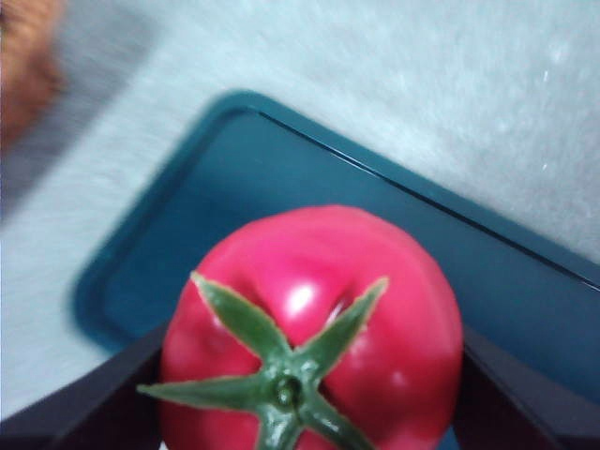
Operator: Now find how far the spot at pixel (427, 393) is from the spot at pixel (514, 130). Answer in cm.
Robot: About 20.5 cm.
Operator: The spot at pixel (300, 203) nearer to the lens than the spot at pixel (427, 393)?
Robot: No
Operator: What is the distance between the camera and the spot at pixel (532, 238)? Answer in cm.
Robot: 21.8 cm from the camera.
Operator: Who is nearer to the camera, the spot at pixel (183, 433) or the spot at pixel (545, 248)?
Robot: The spot at pixel (183, 433) is the nearer one.
